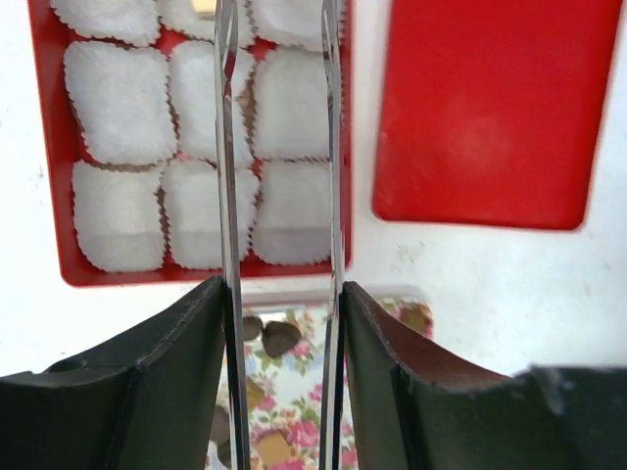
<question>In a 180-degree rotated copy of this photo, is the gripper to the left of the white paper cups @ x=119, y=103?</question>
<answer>yes</answer>
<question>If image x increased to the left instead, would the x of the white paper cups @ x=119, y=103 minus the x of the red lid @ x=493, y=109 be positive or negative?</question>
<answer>positive</answer>
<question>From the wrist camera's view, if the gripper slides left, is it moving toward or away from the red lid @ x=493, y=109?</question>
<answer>away from</answer>
